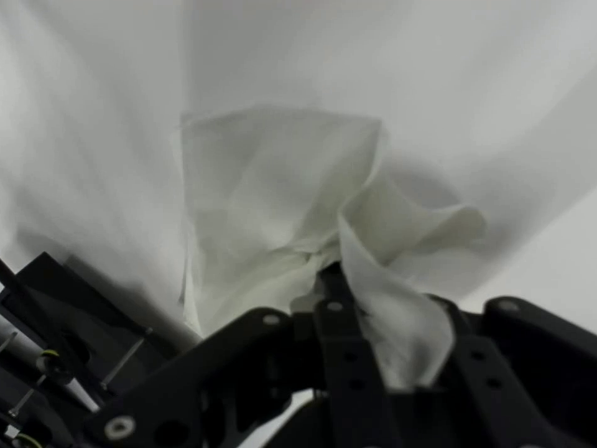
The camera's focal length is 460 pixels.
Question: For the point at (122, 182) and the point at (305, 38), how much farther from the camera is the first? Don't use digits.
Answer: five centimetres

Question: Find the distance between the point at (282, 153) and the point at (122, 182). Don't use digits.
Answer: eight centimetres

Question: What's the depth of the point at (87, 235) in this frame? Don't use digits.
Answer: twenty-one centimetres

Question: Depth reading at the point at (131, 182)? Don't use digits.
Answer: nineteen centimetres

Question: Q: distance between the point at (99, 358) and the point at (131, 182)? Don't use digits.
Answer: nine centimetres

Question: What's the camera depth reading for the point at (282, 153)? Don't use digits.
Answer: fifteen centimetres

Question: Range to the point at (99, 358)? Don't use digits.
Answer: twenty-one centimetres

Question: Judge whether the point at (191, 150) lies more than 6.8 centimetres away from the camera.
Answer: yep

